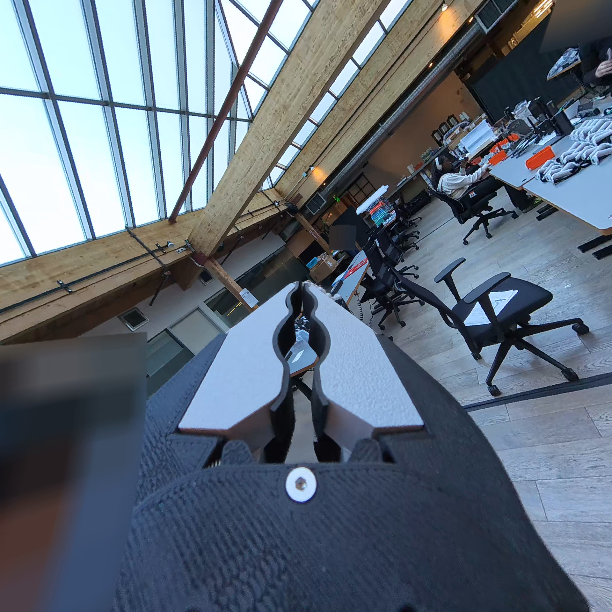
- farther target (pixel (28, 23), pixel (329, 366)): Pixel (28, 23).
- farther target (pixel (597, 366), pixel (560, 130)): Pixel (560, 130).
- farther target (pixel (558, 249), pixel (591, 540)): Pixel (558, 249).
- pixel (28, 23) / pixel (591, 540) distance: 599 centimetres.
